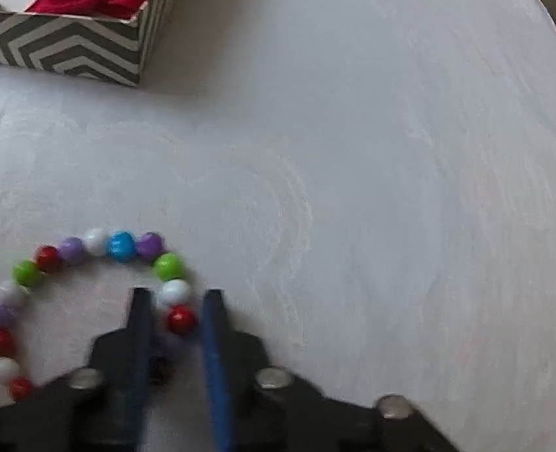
Guess how far the surface at column 260, row 136 is from the lens. A rough figure will do. 6 inches
Guess how far the surface at column 267, row 194 is from the lens. A rough figure will do. 6 inches
Guess how far the surface at column 175, row 288 is from the lens. A rough figure will do. 5 inches
Guess how far the surface at column 100, row 309 is from the lens. A rough figure will do. 5 inches
Guess how far the surface at column 121, row 78 is from the lens. A rough figure will do. 6 inches
Guess how far the surface at column 277, row 49 is from the lens. A rough figure will do. 7 inches
Say how far the surface at column 100, row 309 is from the surface at column 121, row 78. A rough figure will do. 4 inches
